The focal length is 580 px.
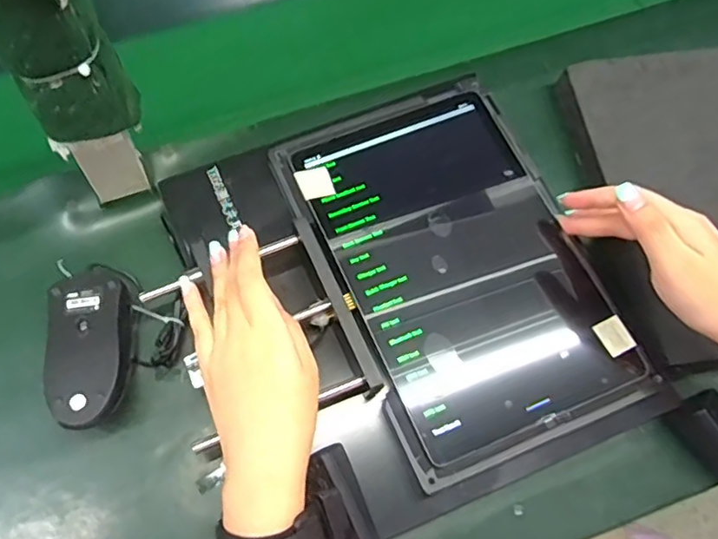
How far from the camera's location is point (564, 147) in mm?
521

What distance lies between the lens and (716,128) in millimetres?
525

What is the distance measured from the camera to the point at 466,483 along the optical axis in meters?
0.396

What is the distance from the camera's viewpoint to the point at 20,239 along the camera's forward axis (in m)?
0.436

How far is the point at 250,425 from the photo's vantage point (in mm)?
323

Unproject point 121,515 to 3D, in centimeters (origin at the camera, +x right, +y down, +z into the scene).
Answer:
(-16.3, 17.0, 37.4)

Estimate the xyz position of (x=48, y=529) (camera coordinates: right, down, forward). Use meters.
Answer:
(-0.212, 0.178, 0.366)

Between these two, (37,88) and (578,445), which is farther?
(578,445)

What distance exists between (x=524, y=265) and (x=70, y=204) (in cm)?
35.2

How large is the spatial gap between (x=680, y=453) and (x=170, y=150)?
1.484ft

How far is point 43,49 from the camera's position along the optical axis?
0.297 metres

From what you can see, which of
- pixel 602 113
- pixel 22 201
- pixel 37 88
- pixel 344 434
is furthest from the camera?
pixel 602 113

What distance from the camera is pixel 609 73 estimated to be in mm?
527

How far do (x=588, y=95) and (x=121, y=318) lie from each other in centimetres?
41.5

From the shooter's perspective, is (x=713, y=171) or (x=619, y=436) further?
(x=713, y=171)

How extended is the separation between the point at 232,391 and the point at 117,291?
0.433 feet

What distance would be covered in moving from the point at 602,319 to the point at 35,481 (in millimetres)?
417

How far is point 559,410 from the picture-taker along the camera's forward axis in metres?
0.402

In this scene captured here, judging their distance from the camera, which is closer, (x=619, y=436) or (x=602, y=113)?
(x=619, y=436)

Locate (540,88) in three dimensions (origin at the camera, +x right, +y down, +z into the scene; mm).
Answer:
(159, -160, 548)

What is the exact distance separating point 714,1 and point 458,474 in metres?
0.529

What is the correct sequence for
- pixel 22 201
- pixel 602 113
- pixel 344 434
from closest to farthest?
pixel 344 434 → pixel 22 201 → pixel 602 113

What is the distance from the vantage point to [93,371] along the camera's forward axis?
372mm
